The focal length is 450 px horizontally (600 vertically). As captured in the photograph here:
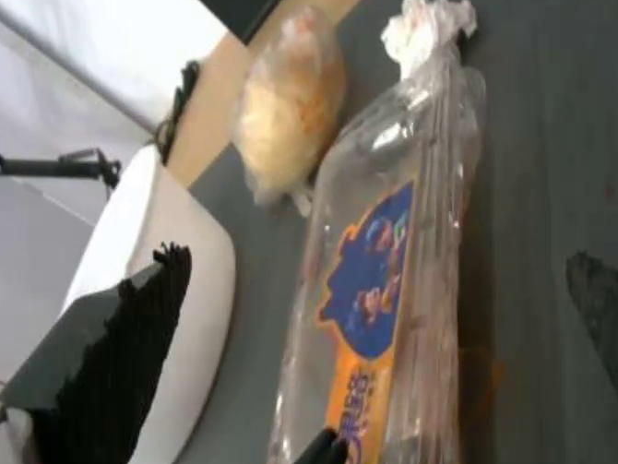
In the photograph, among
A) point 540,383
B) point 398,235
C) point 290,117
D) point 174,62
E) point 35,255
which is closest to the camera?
point 540,383

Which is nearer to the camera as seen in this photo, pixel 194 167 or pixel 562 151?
pixel 562 151

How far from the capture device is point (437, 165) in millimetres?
196

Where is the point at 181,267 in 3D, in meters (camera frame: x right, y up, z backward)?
(-0.035, -0.008, -0.126)

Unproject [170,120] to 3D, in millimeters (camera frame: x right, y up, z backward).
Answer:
(-259, 156, -874)

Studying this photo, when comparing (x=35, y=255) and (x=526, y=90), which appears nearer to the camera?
(x=526, y=90)

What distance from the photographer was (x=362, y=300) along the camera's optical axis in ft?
0.656

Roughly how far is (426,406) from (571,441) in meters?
0.048

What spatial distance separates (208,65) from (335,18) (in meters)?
0.468

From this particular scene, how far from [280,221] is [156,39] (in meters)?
0.646

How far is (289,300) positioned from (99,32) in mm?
782

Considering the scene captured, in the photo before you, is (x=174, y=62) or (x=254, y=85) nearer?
(x=254, y=85)

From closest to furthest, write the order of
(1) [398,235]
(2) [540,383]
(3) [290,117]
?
(2) [540,383], (1) [398,235], (3) [290,117]

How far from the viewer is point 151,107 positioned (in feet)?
3.378

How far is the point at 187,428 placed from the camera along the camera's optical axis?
35.3 centimetres

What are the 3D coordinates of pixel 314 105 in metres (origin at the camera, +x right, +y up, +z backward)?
(0.005, 0.066, -0.319)

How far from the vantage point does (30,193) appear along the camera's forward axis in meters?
1.249

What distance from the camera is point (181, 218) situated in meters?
0.368

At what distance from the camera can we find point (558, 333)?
0.155m

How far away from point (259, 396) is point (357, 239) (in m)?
0.127

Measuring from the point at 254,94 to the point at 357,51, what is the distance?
90 mm

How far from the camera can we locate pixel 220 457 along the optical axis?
0.315 m

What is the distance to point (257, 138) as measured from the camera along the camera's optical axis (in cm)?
32.8
